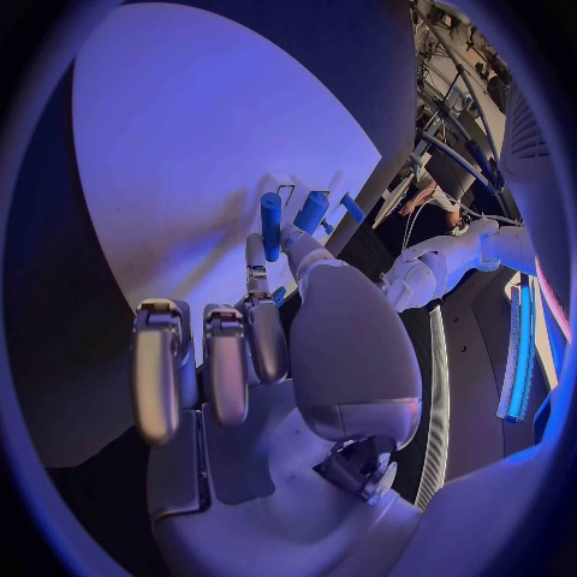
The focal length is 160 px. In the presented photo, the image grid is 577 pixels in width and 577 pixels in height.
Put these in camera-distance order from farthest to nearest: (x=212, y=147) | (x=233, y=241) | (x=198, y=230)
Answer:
(x=233, y=241), (x=198, y=230), (x=212, y=147)

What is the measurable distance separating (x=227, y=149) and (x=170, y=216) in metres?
0.044

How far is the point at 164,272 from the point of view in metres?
0.096

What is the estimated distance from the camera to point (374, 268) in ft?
5.761

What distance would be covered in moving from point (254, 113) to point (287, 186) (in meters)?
0.052

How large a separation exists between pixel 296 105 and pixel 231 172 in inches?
2.23

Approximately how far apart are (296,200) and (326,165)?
59 millimetres

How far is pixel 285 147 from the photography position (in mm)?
102

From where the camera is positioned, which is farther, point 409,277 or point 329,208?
point 409,277

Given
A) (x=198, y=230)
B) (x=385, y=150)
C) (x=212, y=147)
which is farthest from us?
(x=385, y=150)

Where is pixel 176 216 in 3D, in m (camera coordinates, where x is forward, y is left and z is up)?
(0.079, 0.063, 0.033)

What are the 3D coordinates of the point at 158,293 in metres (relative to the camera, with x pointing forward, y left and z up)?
(0.102, 0.096, -0.004)

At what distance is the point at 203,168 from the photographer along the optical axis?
0.240 feet

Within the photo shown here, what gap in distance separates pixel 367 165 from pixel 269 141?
0.225 m

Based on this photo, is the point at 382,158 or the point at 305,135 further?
the point at 382,158

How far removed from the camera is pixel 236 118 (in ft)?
0.215

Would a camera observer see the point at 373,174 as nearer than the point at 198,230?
No

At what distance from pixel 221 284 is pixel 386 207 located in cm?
163.5

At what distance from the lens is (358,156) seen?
188 mm

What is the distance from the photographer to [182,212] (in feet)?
0.264

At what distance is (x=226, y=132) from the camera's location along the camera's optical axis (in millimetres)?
68

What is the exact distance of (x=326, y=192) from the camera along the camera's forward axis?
15.3 centimetres

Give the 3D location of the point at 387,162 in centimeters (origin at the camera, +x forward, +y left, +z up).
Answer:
(31.2, -25.5, 24.8)
